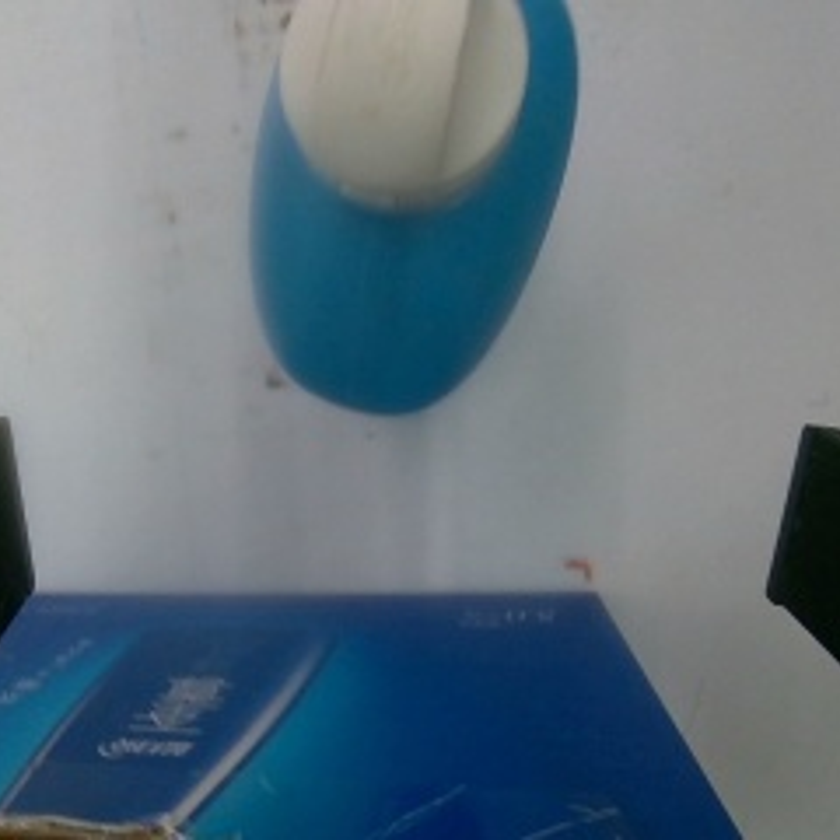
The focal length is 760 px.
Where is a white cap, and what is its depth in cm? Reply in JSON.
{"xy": [400, 68], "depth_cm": 9.3}
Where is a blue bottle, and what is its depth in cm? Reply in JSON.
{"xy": [418, 131], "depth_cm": 9.6}
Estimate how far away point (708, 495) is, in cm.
27.2
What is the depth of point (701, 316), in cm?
26.8
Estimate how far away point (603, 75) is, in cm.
26.8
